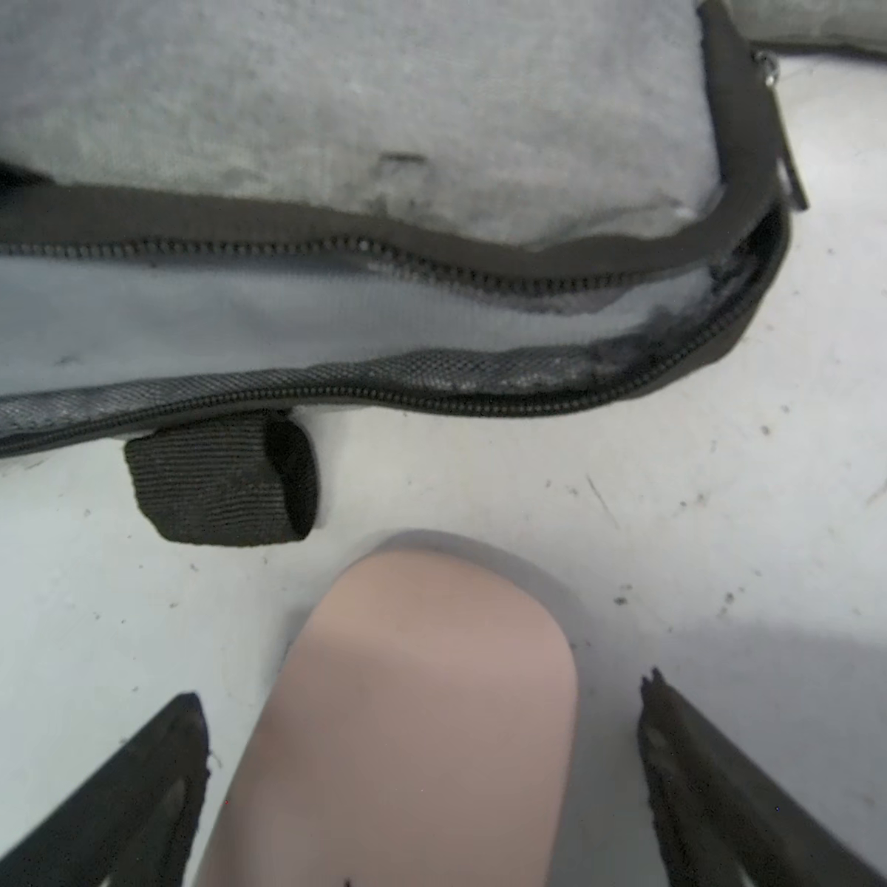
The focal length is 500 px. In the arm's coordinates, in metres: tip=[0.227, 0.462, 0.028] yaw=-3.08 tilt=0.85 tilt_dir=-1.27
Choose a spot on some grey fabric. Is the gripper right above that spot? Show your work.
Grey fabric: pixel (511, 121)
Going straight down, the gripper lands at: (437, 711)
Offset right in the image ≈ 0.027 m
Offset up in the image ≈ 0.092 m
Image right, in the arm's axes = (cos(yaw), sin(yaw)) = (cos(-3.08), sin(-3.08)) = (-0.998, -0.062)
Image up, in the arm's axes = (-sin(yaw), cos(yaw)) = (0.062, -0.998)
Move = offset right * image right + offset up * image up = 0.027 * (-0.998, -0.062) + 0.092 * (0.062, -0.998) = (-0.021, -0.093) m
Goal = tip + move = (0.227, 0.462) + (-0.021, -0.093) = (0.206, 0.369) m
Length of the move = sqrt((-0.021)^2 + (-0.093)^2) = 0.095 m
Lined up (within 0.02 m)? 0.095 >= 0.02, so no
